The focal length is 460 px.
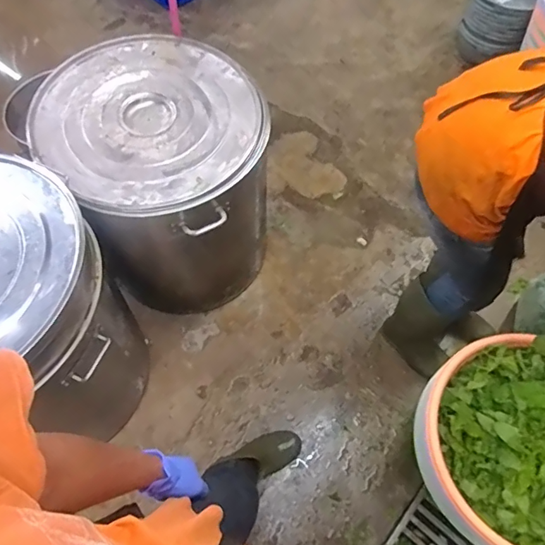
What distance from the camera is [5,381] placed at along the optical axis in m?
0.366

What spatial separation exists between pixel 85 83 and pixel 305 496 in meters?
1.351

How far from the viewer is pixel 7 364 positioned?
0.378 meters

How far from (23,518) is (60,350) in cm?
78.6

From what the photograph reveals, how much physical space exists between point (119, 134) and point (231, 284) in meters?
0.611

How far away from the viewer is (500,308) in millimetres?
1667

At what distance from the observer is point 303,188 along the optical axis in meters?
1.929

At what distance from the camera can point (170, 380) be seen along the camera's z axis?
1.555 meters

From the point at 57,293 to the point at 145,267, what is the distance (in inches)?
16.23

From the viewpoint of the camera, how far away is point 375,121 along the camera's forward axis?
2113mm

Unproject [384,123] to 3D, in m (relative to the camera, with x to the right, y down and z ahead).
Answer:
(0.511, -0.682, 2.126)

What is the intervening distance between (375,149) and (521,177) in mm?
1423

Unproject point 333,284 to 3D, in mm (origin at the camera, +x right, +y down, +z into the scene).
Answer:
(225, 43, 1710)

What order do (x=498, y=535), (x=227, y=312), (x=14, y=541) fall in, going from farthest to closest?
(x=227, y=312)
(x=498, y=535)
(x=14, y=541)

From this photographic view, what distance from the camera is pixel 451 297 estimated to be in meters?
1.234

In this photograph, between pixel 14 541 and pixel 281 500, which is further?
pixel 281 500

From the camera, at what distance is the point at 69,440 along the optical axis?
481 millimetres

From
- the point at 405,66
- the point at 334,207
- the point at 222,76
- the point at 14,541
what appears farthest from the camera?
the point at 405,66

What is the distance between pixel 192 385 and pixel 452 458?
2.709 ft

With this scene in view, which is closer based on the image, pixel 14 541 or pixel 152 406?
pixel 14 541

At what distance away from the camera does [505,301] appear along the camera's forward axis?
1669mm

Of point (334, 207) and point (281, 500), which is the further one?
point (334, 207)

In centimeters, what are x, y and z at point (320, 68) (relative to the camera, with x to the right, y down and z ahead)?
(24.1, -103.1, 234.8)
